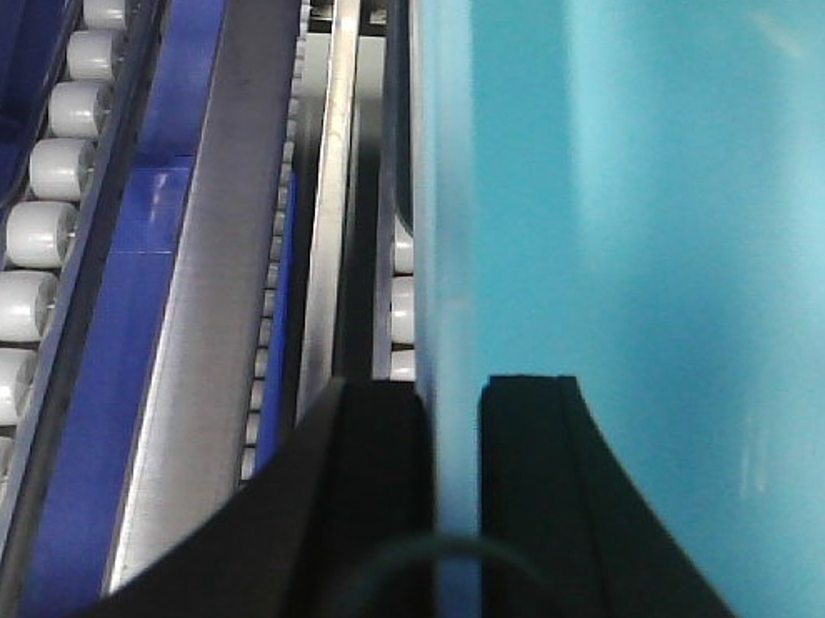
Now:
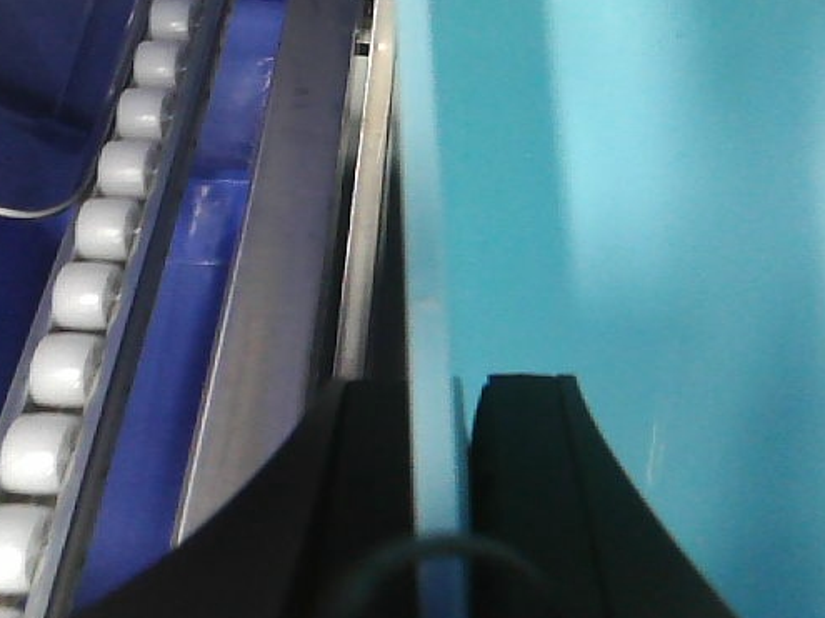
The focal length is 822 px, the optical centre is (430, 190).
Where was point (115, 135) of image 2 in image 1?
[48, 133]
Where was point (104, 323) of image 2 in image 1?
[37, 336]
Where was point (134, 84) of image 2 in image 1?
[67, 77]
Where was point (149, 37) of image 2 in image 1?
[83, 26]
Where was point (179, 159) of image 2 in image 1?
[117, 155]
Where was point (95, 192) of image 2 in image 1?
[27, 194]
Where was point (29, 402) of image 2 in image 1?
out of view
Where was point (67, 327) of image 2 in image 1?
out of view
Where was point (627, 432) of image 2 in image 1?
hidden
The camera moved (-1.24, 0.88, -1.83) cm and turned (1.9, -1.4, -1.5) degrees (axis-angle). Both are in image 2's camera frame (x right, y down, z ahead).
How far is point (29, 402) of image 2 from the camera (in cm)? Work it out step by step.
Same point in image 1: out of view, so can't triangulate
Estimated depth ~ 34.3 cm
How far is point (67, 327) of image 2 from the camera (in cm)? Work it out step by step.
Same point in image 1: out of view, so can't triangulate
Estimated depth ~ 36.7 cm
